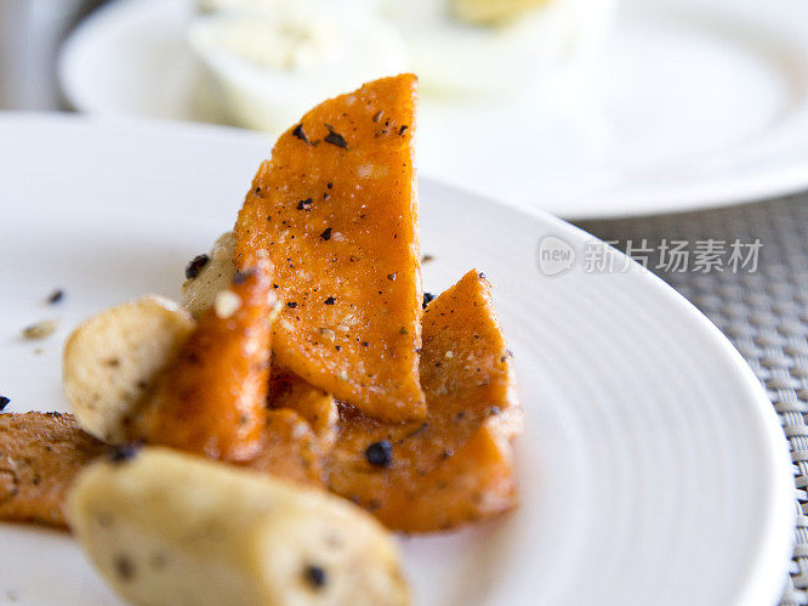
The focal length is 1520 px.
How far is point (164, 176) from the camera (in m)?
0.287
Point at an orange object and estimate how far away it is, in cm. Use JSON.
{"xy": [345, 249], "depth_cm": 23.9}
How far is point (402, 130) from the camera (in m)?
0.239
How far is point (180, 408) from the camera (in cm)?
21.5
